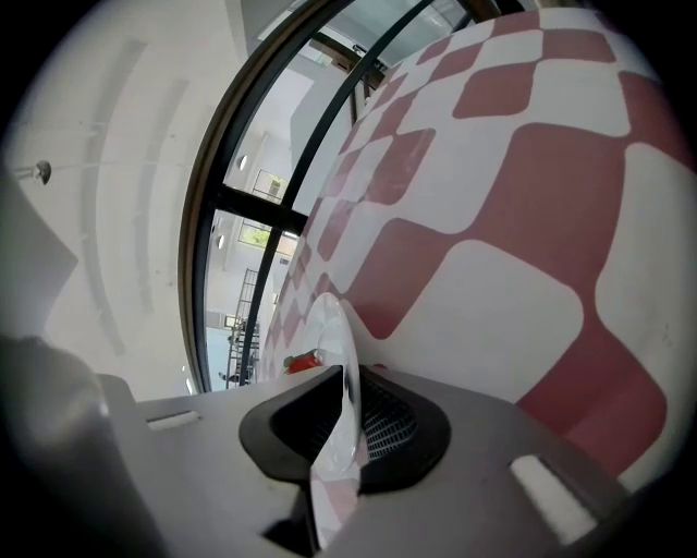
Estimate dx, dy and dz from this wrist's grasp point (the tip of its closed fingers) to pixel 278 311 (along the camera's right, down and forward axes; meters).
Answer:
(-0.168, 0.020, 0.277)

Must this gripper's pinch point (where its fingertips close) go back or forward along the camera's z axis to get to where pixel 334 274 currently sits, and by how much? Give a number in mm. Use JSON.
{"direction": "forward", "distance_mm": 80}

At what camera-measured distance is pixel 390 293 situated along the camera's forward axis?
0.11m

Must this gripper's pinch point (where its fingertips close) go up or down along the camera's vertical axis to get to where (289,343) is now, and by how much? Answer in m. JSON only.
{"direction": "down", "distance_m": 0.058}

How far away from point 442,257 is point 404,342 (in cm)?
5.6

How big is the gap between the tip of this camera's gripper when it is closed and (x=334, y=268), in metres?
0.11

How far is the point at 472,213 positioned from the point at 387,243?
6.5cm

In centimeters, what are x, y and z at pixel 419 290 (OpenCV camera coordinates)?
(4.3, 0.5, 9.5)

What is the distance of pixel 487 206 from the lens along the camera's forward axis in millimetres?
67

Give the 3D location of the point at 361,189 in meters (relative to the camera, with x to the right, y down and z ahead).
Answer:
(0.014, -0.109, 0.179)

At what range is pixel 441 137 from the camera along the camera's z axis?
0.10 m

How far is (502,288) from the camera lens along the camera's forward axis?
58mm

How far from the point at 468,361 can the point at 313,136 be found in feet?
1.55

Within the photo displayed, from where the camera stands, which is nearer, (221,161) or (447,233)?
(447,233)

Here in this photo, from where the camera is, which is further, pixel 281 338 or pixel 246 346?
pixel 246 346

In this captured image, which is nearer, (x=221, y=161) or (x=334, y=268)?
(x=334, y=268)

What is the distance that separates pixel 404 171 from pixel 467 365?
14.9 cm

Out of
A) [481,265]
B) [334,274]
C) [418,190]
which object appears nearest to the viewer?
[481,265]

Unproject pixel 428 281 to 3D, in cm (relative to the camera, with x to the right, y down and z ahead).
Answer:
(4.6, 0.0, 9.1)

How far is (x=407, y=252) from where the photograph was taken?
108 millimetres

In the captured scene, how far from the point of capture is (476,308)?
0.218 feet

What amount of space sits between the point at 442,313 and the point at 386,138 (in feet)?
0.66

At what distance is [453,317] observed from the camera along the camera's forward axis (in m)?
0.07

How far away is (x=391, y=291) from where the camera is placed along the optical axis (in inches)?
4.47

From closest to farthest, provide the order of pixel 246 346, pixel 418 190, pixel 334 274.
pixel 418 190
pixel 334 274
pixel 246 346

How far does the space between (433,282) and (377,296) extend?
4.6cm

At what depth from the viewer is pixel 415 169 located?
0.11 metres
